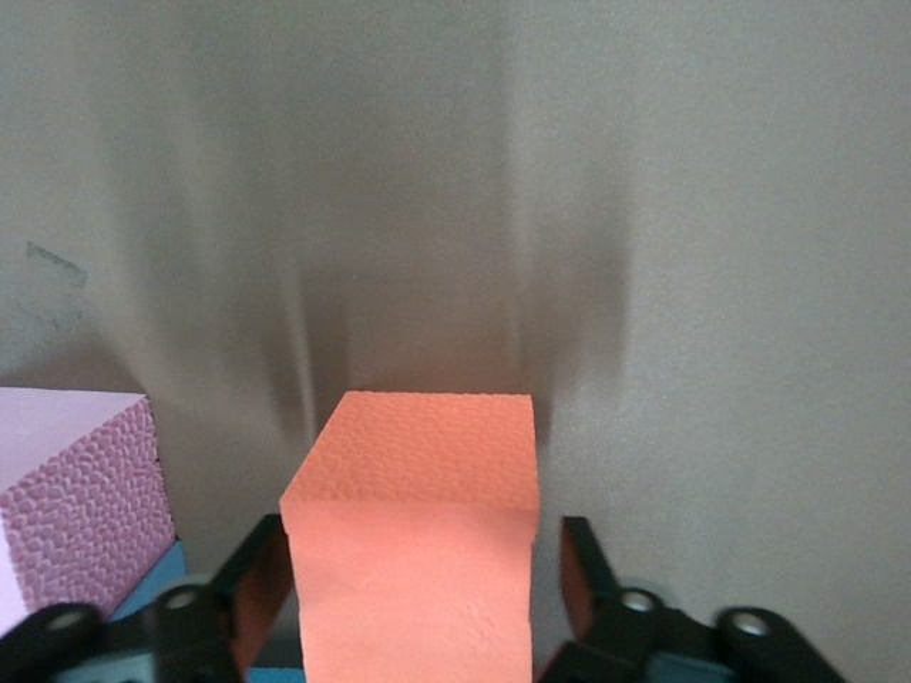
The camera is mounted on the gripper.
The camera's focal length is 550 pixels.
Question: Which direction, right or left from the camera's perspective, does the orange block near column 409, row 505 travel if someone pushes it directly toward the pink block near column 83, row 504?
Answer: left

Question: From the camera's view, which side of the pink block near column 83, row 504 should I push, left or right, to slide it away from the orange block near column 409, row 505?
Answer: right

